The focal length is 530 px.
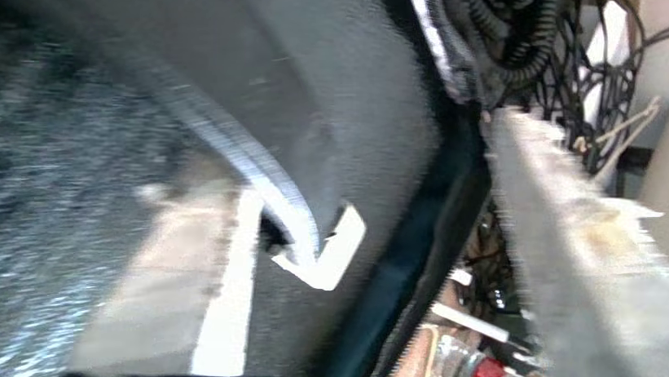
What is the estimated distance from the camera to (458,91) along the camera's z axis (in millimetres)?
504

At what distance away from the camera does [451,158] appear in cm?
54.1

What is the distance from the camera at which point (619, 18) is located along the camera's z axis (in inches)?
28.08

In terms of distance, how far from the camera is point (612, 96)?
0.76 meters

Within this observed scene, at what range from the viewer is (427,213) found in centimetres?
52.2

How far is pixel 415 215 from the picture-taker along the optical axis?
0.51 meters

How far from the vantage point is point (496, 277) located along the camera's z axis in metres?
0.69

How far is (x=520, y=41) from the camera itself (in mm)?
510

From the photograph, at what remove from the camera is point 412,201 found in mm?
509

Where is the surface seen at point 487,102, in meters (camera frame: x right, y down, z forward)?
(0.150, -0.084, 0.517)
